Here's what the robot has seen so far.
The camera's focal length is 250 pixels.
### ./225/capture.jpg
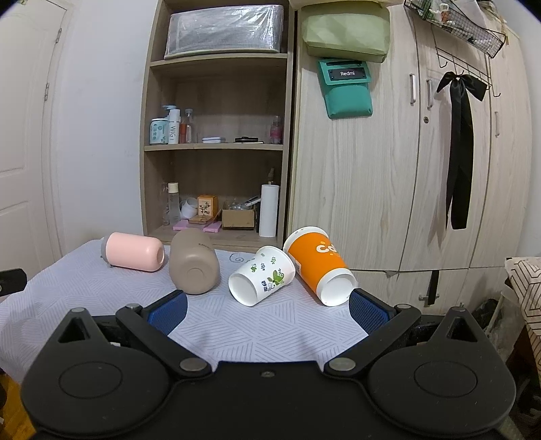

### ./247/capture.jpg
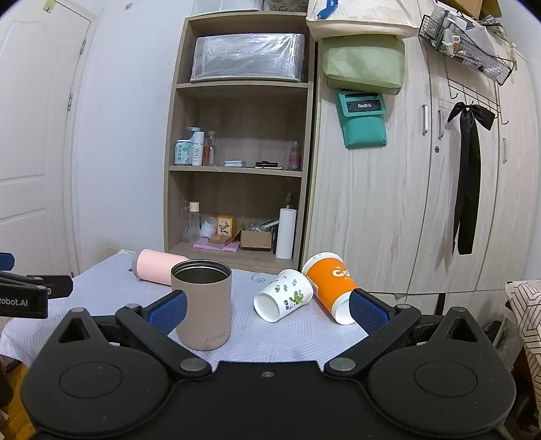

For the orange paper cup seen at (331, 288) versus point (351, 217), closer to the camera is the orange paper cup seen at (331, 288).
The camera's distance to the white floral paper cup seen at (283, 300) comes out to 14.4 inches.
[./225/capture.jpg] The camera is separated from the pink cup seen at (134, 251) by 15.1 inches.
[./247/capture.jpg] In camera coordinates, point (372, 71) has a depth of 20.7 inches.
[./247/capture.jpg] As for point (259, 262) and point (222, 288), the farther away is point (259, 262).
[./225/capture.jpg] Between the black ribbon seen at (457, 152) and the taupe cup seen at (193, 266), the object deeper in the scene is the black ribbon.
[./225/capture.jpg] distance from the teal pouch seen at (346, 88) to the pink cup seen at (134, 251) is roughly 24.8 inches
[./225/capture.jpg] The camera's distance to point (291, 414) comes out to 1.6 inches.
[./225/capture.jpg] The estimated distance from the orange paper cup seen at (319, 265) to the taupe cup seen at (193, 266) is 7.0 inches.
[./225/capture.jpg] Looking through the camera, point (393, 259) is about 29.5 inches away.
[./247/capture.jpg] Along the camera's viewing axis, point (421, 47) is 22.1 inches out.
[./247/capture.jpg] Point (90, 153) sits 44.9 inches from the camera.
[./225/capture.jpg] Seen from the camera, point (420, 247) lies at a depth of 29.0 inches.
